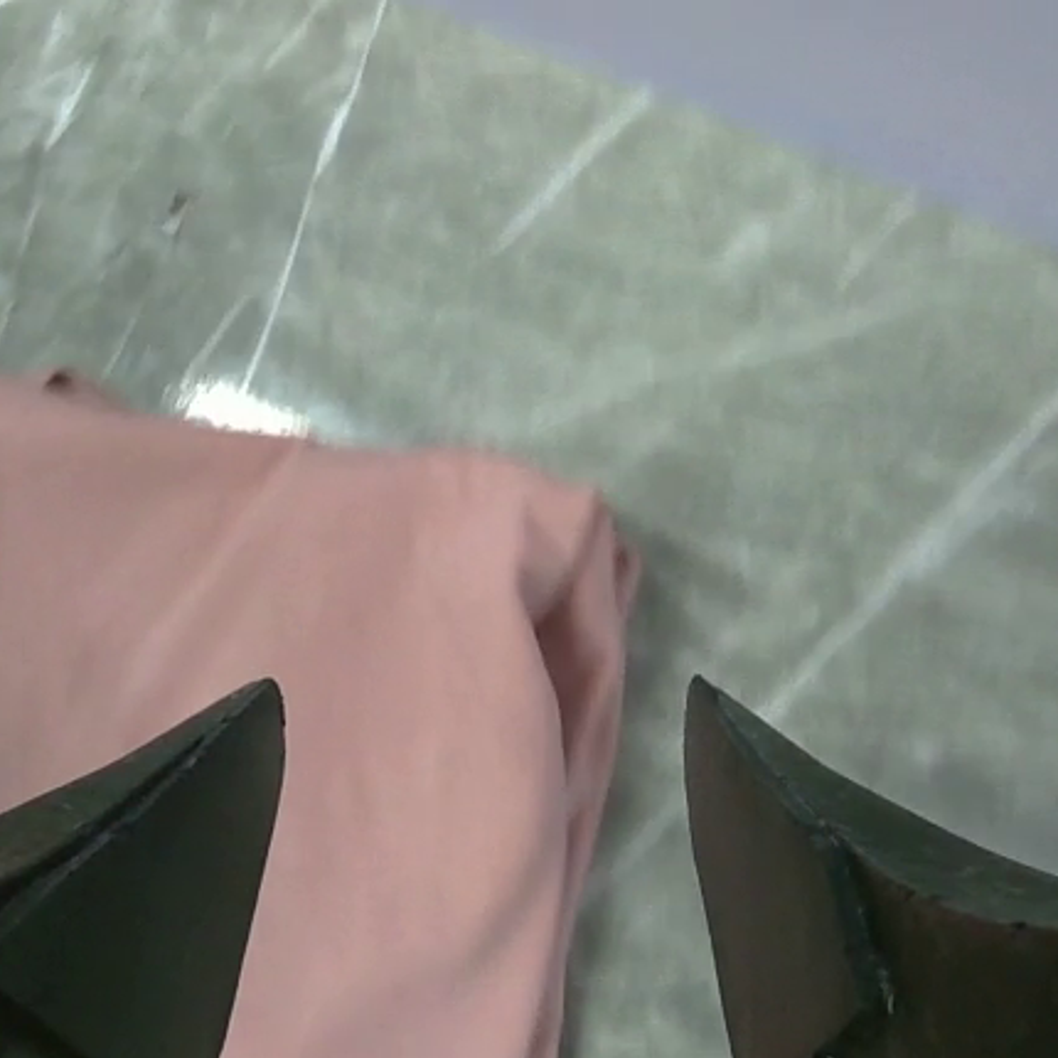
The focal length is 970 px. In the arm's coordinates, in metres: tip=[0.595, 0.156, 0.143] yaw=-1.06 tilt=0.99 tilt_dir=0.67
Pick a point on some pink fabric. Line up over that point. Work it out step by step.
Pink fabric: pixel (20, 576)
Where the gripper would land: (589, 694)
Error right in the picture ≈ -0.192 m
Error up in the picture ≈ 0.035 m
Picture right, in the arm's axes = (cos(yaw), sin(yaw)) = (cos(-1.06), sin(-1.06)) = (0.489, -0.872)
Picture up, in the arm's axes = (-sin(yaw), cos(yaw)) = (0.872, 0.489)
Move = error right × picture right + error up × picture up = -0.192 × (0.489, -0.872) + 0.035 × (0.872, 0.489) = (-0.063, 0.185) m
New position = tip + move = (0.595, 0.156) + (-0.063, 0.185) = (0.532, 0.341) m
Length of the move = √((-0.063)² + 0.185²) = 0.195 m
Lined up to begin with (within 0.02 m)? 0.195 ≥ 0.02, so no
